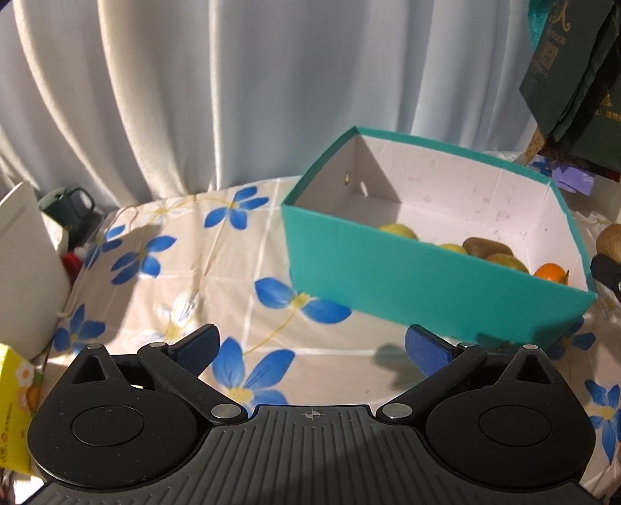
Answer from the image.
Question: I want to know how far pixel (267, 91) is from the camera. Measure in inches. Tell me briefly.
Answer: The range from the camera to pixel (267, 91) is 14.4 inches.

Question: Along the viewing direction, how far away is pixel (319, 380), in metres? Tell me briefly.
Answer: Pixel (319, 380) is at a depth of 0.238 metres.

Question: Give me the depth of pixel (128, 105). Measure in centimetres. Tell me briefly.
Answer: Pixel (128, 105) has a depth from the camera of 30.8 centimetres.

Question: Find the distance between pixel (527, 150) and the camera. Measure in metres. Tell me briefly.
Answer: Pixel (527, 150) lies at roughly 0.383 metres from the camera.

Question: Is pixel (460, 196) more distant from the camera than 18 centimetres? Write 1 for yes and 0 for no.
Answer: 1

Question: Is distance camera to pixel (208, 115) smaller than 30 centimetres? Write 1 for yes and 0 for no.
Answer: 0

